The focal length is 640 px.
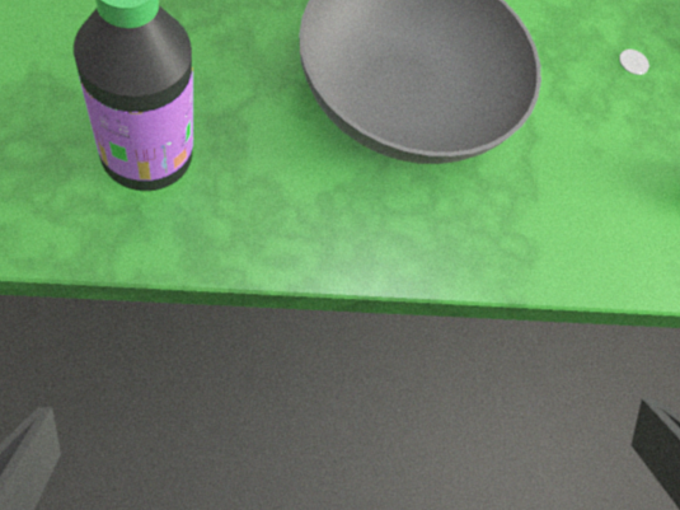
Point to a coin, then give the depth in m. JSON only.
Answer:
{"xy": [633, 62], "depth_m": 0.552}

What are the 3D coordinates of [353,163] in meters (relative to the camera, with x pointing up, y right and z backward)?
(0.065, 0.010, -0.458)

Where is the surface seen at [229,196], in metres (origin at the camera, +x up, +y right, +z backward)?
(0.040, -0.075, -0.427)

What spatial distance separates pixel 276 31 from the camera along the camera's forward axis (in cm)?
49.3

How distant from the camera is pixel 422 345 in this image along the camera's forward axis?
128.7 centimetres

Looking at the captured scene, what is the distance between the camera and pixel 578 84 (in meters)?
0.53

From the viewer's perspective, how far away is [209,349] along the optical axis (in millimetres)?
1192

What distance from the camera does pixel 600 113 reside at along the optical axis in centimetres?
52.4

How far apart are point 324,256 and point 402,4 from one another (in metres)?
0.22

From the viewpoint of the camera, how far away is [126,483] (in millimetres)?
1068

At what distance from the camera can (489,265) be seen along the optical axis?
44.7 centimetres

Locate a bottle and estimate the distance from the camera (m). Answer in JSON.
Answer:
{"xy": [136, 80], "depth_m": 0.322}

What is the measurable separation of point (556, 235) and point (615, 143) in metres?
0.10

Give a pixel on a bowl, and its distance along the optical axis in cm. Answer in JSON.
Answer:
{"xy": [418, 60], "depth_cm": 50.4}

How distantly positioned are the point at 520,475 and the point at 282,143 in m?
0.99

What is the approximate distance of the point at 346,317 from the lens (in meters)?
1.28

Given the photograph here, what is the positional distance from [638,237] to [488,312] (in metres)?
0.13
